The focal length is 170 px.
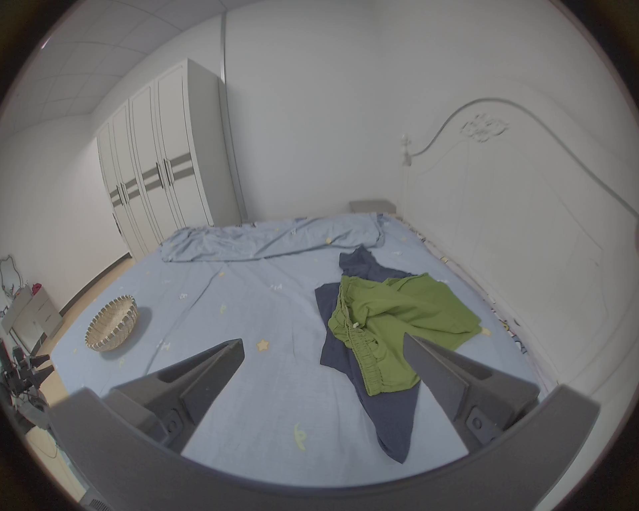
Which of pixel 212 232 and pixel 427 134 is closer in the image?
pixel 427 134

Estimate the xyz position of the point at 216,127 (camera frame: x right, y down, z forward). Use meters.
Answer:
(-0.962, -1.202, 1.240)

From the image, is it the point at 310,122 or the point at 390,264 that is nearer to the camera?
the point at 390,264

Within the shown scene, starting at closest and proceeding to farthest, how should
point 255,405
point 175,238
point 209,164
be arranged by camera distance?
point 255,405 → point 175,238 → point 209,164

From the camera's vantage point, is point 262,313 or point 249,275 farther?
point 249,275

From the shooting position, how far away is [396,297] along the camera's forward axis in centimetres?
44.4

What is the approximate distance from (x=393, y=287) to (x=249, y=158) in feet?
5.71

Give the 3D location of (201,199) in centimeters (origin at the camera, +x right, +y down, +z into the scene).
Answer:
(-98.6, -47.2, 123.5)

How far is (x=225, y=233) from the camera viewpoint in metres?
1.08

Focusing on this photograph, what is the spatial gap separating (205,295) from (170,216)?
1.31 meters

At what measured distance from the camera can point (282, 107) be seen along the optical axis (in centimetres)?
128.1

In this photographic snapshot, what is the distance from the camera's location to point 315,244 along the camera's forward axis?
843 mm

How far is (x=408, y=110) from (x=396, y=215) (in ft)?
2.40

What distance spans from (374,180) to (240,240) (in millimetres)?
1398

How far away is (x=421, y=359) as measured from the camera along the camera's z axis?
0.224 ft

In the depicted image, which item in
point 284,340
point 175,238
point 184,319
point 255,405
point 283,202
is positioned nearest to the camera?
point 255,405

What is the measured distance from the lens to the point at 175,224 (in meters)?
1.34

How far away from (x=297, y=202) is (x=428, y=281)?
1.51 metres

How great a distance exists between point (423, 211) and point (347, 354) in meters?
0.87

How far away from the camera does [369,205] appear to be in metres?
1.54

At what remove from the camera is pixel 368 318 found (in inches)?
16.00

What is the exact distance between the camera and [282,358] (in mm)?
373

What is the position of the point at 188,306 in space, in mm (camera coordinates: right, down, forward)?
(-483, 190, 533)
